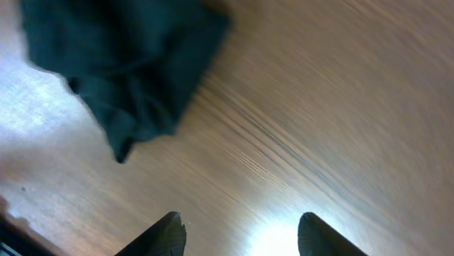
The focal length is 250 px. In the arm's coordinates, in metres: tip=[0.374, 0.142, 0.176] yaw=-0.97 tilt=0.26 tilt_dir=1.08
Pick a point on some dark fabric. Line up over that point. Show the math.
Dark fabric: pixel (130, 48)
Where the gripper would land: (261, 134)
Offset right in the image ≈ -0.124 m
Offset up in the image ≈ 0.088 m
Image right, in the arm's axes = (cos(yaw), sin(yaw)) = (cos(-0.97), sin(-0.97)) = (0.565, -0.825)
Image up, in the arm's axes = (-sin(yaw), cos(yaw)) = (0.825, 0.565)
Move = offset right × image right + offset up × image up = -0.124 × (0.565, -0.825) + 0.088 × (0.825, 0.565) = (0.003, 0.152) m
New position = tip + move = (0.374, 0.142) + (0.003, 0.152) = (0.377, 0.294) m
Length of the move = √(0.003² + 0.152²) = 0.152 m
Lined up before the move (within 0.02 m)? 0.152 ≥ 0.02, so no
